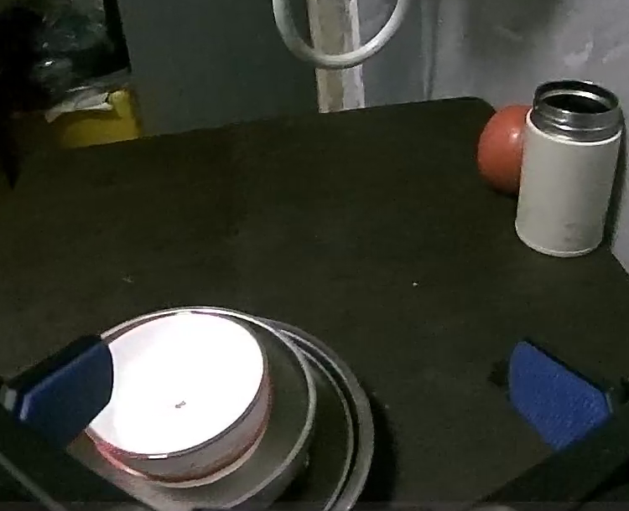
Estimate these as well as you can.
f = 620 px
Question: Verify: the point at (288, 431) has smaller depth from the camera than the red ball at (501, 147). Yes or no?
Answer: yes

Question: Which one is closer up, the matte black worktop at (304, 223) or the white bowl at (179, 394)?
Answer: Closer: the white bowl

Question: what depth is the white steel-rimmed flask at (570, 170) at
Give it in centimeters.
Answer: I'd say 37.5 cm.

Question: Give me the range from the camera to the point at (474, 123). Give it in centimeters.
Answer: It's roughly 57.4 cm from the lens.

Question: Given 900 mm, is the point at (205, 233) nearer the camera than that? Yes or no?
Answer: yes

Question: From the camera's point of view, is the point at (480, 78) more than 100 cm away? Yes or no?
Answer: no

